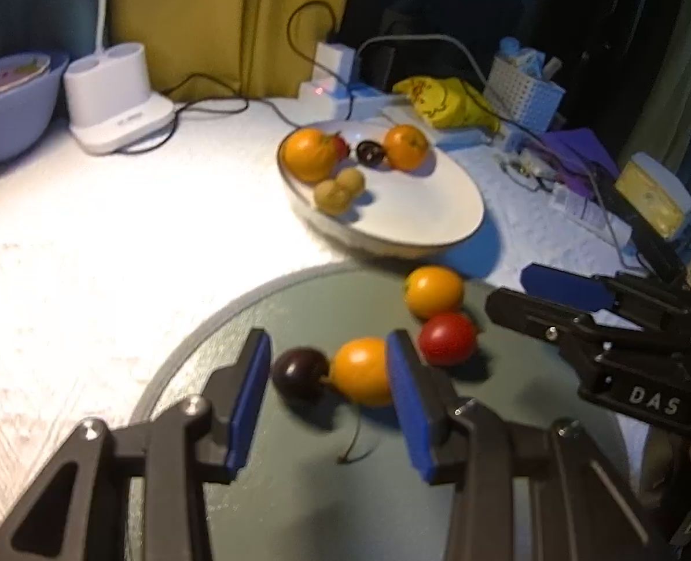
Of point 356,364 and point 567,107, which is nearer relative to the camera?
point 356,364

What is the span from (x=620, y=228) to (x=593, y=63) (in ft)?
2.599

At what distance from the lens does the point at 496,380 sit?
0.202 meters

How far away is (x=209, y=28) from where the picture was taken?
0.289 meters

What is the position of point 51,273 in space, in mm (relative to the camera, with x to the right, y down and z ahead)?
(-184, 0, 167)

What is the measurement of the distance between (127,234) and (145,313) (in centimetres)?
6.8

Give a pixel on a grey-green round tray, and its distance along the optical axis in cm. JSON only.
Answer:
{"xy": [190, 358], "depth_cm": 16.7}

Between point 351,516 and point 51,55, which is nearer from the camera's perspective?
point 351,516

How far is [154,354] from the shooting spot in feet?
0.534

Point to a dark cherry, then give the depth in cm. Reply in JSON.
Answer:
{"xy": [300, 371], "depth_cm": 15.4}

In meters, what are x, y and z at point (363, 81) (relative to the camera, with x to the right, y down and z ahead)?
(0.028, -0.269, 0.429)

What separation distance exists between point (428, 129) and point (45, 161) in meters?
0.419

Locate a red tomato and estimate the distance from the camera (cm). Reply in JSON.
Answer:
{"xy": [447, 337], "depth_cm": 18.5}

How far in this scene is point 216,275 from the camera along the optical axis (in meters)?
0.207

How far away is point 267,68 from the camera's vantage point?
368 millimetres

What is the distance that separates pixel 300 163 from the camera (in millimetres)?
260

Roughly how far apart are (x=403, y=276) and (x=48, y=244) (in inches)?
9.89

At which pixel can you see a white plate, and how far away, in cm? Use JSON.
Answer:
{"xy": [421, 220], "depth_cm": 28.7}

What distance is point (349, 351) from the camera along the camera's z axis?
0.164m

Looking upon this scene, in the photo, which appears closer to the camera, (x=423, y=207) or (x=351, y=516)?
(x=351, y=516)

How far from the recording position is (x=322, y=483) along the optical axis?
144 mm
